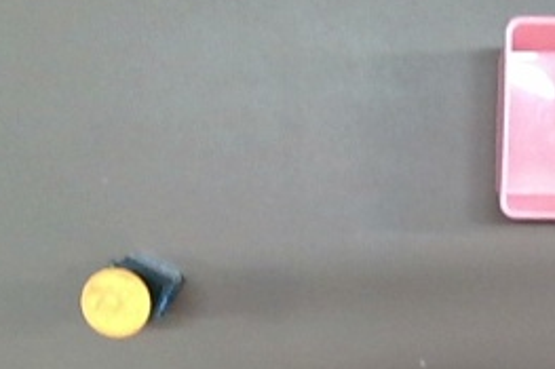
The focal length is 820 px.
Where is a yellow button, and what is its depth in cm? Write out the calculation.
Position in the image: (115, 298)
Edge pixels: (91, 327), (141, 278)
Apparent span = √((141 − 91)² + (327 − 278)²) = 70 px
Physical span ≈ 3.9 cm
Depth = focal length × physical span / apparent span = 820 × 3.9 / 70 = 45.7 cm
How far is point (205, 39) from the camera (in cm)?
51.2
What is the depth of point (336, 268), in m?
0.535
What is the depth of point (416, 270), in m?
0.535
